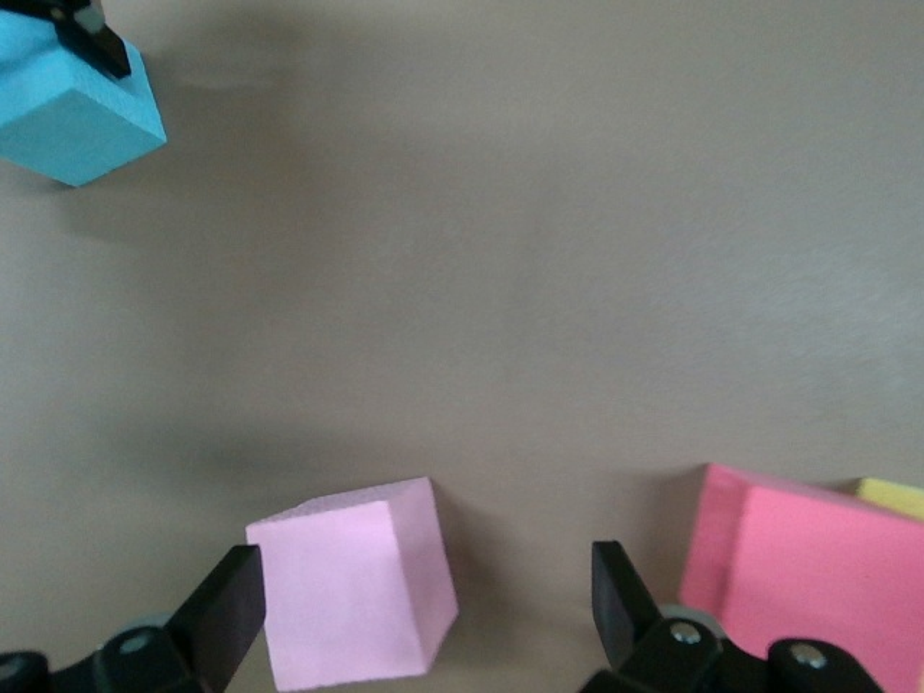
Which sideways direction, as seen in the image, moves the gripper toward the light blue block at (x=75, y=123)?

left

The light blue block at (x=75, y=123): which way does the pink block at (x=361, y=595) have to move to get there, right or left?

left

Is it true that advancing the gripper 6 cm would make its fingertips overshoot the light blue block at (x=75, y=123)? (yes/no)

no

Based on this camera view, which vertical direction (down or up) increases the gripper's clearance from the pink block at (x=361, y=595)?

up

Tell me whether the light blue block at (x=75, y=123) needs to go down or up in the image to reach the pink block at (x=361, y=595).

down

